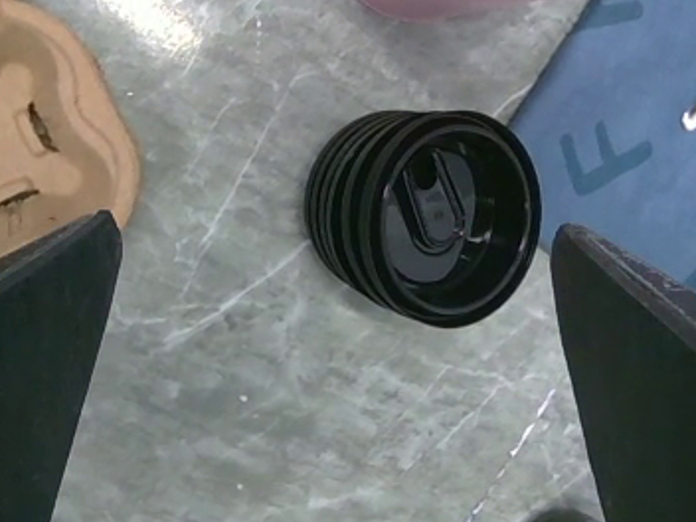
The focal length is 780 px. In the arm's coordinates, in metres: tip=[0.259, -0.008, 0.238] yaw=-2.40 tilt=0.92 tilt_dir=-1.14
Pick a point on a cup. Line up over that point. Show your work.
Cup: at (420, 200)
Going straight down, the gripper lands at: (175, 173)
Error right in the picture ≈ 0.092 m
Error up in the picture ≈ -0.009 m
Picture right, in the arm's axes = (cos(yaw), sin(yaw)) = (cos(-2.40), sin(-2.40)) = (-0.737, -0.675)
Picture up, in the arm's axes = (-sin(yaw), cos(yaw)) = (0.675, -0.737)
Move = error right × picture right + error up × picture up = 0.092 × (-0.737, -0.675) + (-0.009) × (0.675, -0.737) = (-0.074, -0.055) m
New position = tip + move = (0.259, -0.008) + (-0.074, -0.055) = (0.185, -0.063) m
Distance to move = √((-0.074)² + (-0.055)²) = 0.092 m
Lined up before the move (within 0.02 m)? 0.092 ≥ 0.02, so no
